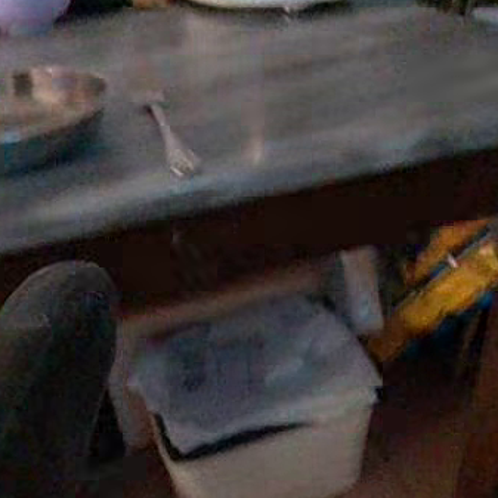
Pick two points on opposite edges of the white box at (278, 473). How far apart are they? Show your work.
Physical size ≈ 29.8 cm
Opposite edges: (171, 481), (361, 467)
Size in pixels = √((361 − 171)² + (481 − 467)²) = 191 px
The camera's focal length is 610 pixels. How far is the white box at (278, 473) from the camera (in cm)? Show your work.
Depth = focal length × physical size / size in pixels = 610 × 29.8 / 191 = 95.2 cm
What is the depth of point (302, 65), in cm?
53.3
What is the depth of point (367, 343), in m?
1.030
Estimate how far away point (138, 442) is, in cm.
105.0
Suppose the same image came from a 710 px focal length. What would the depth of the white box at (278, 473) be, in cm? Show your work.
Depth = focal length × physical size / size in pixels = 710 × 29.8 / 191 = 110.8 cm
